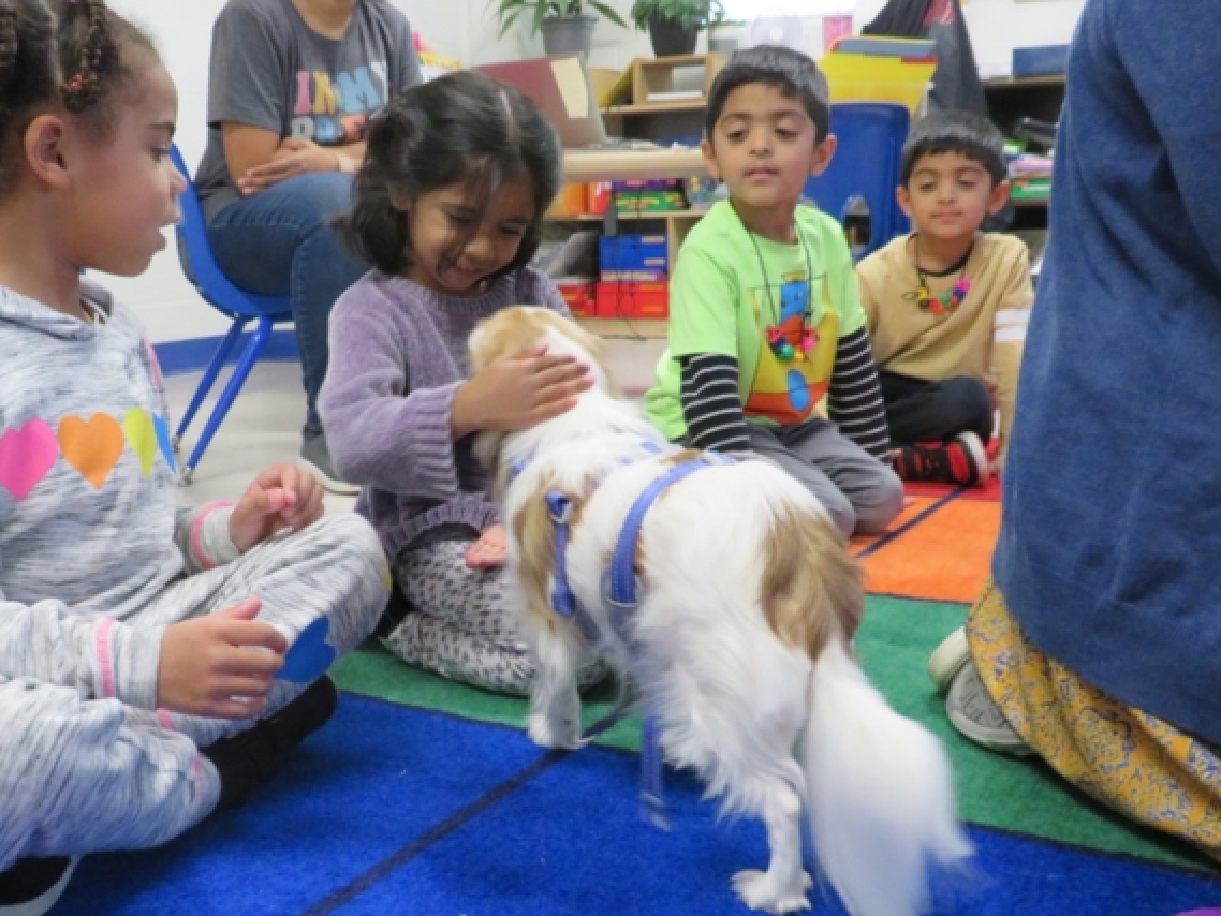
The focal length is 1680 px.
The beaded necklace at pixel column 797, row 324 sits 2.19 m from the camera.
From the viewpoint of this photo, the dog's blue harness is 1.36 m away.
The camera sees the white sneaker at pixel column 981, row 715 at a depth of 1.56 m.
